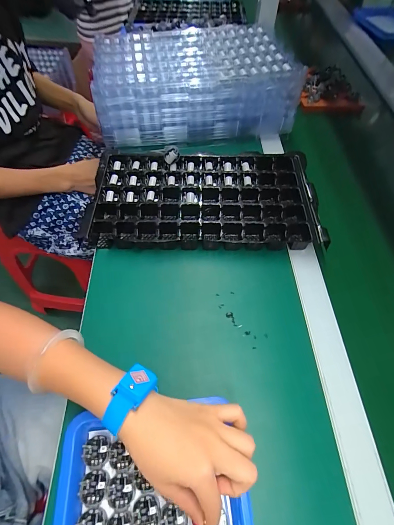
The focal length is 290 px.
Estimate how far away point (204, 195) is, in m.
0.461
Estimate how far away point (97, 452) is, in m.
0.289
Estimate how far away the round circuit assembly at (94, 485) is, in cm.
27.7
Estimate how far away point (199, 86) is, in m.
0.543
